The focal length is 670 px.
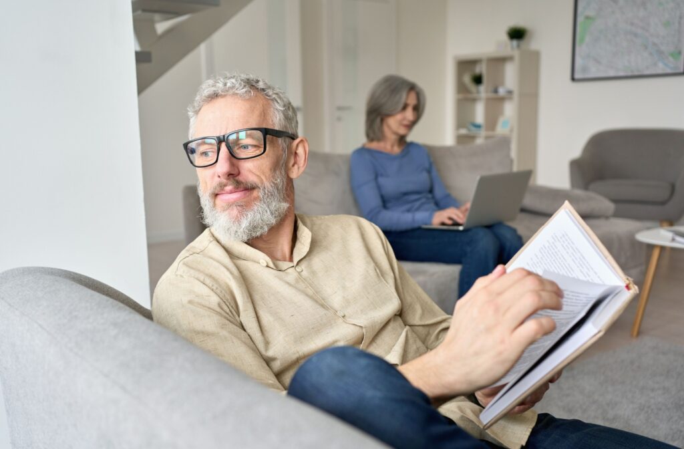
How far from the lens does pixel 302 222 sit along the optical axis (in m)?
1.46

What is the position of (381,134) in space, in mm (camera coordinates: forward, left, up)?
(3166, -185, 425)

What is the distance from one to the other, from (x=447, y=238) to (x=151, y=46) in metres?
1.97

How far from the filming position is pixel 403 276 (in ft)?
4.94

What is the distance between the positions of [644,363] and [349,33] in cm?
447

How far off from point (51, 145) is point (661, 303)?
3.19 metres

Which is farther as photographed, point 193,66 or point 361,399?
point 193,66

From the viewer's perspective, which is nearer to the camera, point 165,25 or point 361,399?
point 361,399

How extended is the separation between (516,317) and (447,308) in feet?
6.56

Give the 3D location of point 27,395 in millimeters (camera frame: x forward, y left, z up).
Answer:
(902, 424, -231)

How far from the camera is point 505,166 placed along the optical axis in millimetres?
3648

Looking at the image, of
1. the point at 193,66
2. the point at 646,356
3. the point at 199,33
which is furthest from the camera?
the point at 193,66

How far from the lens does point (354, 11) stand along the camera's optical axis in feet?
20.6

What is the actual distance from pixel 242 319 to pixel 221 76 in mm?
525

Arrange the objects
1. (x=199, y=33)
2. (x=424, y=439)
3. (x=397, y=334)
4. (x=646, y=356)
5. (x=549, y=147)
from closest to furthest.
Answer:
(x=424, y=439), (x=397, y=334), (x=646, y=356), (x=199, y=33), (x=549, y=147)

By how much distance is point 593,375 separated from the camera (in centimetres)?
249

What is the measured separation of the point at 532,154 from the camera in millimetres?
6637

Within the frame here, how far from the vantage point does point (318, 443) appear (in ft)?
1.73

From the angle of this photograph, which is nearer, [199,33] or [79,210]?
[79,210]

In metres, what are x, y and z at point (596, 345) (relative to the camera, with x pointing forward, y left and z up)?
(2.92, -1.11, -0.53)

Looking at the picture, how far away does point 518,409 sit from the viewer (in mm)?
1122

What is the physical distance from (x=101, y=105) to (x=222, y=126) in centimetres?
33

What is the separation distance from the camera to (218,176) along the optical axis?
4.32 ft
